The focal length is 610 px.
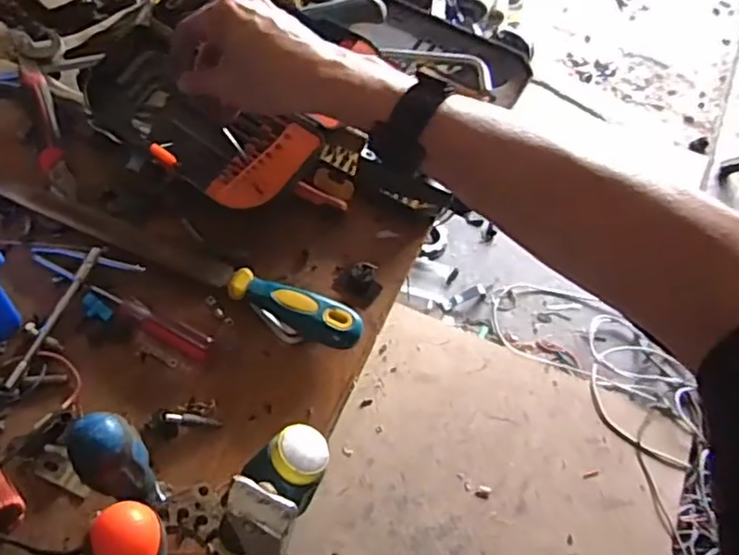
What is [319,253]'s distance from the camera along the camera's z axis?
20.91 inches

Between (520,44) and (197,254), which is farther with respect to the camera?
(520,44)

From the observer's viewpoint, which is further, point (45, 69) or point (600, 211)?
point (45, 69)

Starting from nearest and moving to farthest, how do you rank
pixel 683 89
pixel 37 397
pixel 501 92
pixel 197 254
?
1. pixel 37 397
2. pixel 197 254
3. pixel 501 92
4. pixel 683 89

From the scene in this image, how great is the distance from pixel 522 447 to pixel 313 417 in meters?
0.84

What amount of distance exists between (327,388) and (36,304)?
0.24 m

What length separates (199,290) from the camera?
1.601 feet

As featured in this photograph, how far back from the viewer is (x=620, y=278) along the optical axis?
1.184 feet

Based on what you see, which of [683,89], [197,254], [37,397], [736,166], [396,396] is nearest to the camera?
[37,397]

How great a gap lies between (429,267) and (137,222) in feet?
3.16

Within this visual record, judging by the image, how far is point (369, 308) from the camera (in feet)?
1.69

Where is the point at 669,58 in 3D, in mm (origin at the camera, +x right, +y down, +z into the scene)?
(847, -631, 1988)

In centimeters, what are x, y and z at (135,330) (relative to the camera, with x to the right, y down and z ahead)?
(-18.7, 4.2, 46.5)

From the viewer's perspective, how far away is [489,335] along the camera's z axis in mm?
1357

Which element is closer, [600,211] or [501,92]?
[600,211]

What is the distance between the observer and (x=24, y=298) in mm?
462

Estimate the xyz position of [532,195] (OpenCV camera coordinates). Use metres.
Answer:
(0.087, -0.045, 0.365)

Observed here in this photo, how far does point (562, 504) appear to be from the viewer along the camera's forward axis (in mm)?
1155

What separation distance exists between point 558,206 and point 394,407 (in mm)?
903

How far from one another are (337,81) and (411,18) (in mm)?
327

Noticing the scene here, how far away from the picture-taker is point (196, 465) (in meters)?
0.42

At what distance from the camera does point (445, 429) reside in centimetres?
120.3

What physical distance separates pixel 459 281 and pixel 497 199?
1050 millimetres
